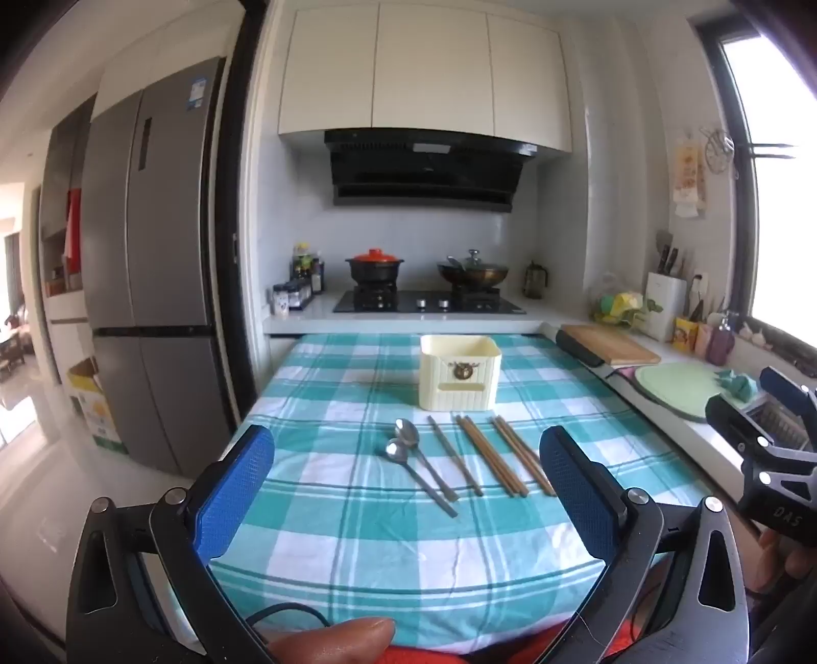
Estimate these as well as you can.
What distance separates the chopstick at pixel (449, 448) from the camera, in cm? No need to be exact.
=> That's 53 cm.
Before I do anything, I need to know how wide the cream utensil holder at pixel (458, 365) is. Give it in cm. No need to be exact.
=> Around 16 cm across.
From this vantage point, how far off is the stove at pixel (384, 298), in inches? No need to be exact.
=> The stove at pixel (384, 298) sits about 52 in away.
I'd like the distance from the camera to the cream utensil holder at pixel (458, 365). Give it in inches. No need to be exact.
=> It's roughly 24 in from the lens.
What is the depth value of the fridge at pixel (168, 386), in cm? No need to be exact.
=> Somewhere near 104 cm.
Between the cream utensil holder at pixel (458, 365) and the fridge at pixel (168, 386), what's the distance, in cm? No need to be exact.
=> roughly 120 cm
